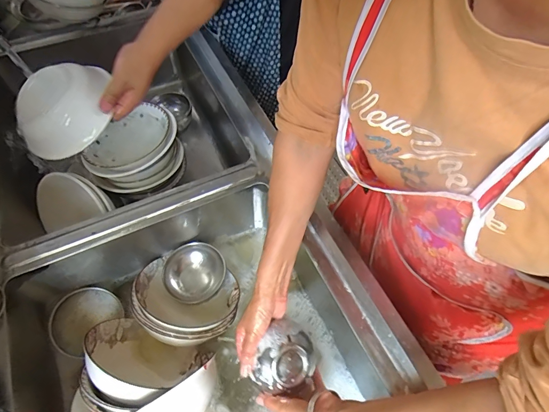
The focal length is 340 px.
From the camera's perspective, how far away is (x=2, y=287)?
0.446 m

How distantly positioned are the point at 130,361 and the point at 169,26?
1.741 ft

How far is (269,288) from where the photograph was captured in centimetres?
48.6

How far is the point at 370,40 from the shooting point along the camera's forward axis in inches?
9.71

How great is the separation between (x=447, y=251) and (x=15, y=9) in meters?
0.965

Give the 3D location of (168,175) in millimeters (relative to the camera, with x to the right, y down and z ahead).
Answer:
(-214, -61, 677)

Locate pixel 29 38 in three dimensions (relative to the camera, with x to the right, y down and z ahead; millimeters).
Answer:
(-506, -346, 686)

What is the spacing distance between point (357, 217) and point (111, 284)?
0.471m

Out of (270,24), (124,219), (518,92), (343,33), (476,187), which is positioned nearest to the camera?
(518,92)

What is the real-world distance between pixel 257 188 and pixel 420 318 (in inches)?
12.83

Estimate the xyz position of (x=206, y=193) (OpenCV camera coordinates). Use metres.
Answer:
(-0.109, -0.020, 0.541)

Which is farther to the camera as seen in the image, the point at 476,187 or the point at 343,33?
the point at 343,33

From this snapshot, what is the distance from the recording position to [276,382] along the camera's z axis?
466 millimetres

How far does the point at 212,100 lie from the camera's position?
910 millimetres

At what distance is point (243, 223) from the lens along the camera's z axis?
66.3 cm

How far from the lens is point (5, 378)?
0.397 metres

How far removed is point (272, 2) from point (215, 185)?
44.3 centimetres

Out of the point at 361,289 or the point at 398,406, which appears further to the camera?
the point at 361,289

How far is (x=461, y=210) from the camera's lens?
0.244 metres

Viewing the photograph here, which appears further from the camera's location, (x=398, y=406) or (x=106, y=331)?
(x=106, y=331)

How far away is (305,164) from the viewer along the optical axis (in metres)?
0.419

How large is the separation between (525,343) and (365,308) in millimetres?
200

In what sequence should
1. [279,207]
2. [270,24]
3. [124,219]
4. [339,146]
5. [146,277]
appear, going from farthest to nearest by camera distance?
[270,24] → [146,277] → [124,219] → [279,207] → [339,146]
